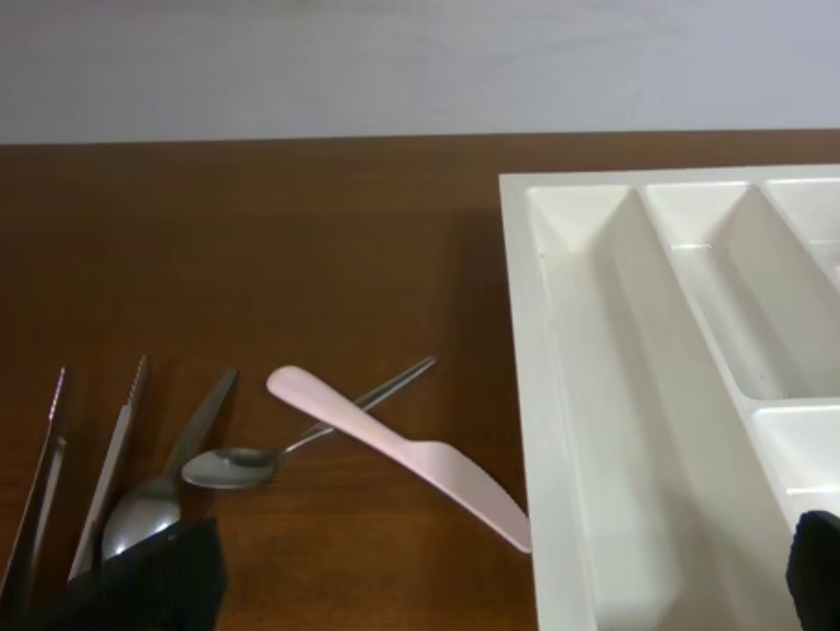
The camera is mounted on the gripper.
**Question:** Judging by the photo, is the small spoon @ (232,469) more to the left or more to the right than the tray @ (807,332)?
**Answer:** left

**Question:** To get the tray @ (807,332) onto the small spoon @ (232,469), is the required image direction down or up?
**Answer:** down

